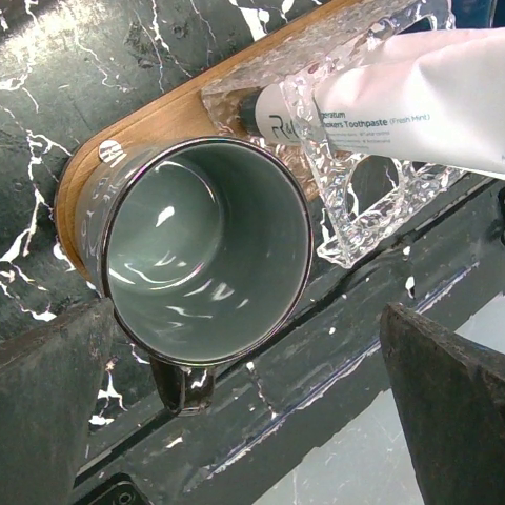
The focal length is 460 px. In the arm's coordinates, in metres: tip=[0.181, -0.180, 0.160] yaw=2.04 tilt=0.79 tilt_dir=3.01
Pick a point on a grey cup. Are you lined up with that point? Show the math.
Grey cup: at (193, 234)
Going straight down, the gripper lands at: (142, 244)
Offset right in the image ≈ 0.029 m
Offset up in the image ≈ 0.003 m
Image right, in the arm's axes = (cos(yaw), sin(yaw)) = (cos(2.04), sin(2.04)) = (-0.452, 0.892)
Image up, in the arm's axes = (-sin(yaw), cos(yaw)) = (-0.892, -0.452)
Move = offset right × image right + offset up × image up = 0.029 × (-0.452, 0.892) + 0.003 × (-0.892, -0.452) = (-0.016, 0.025) m
Target = tip + move = (0.181, -0.180) + (-0.016, 0.025) = (0.165, -0.155) m
Length of the move = √((-0.016)² + 0.025²) = 0.030 m
Lined up (within 0.02 m)? 0.030 ≥ 0.02, so no
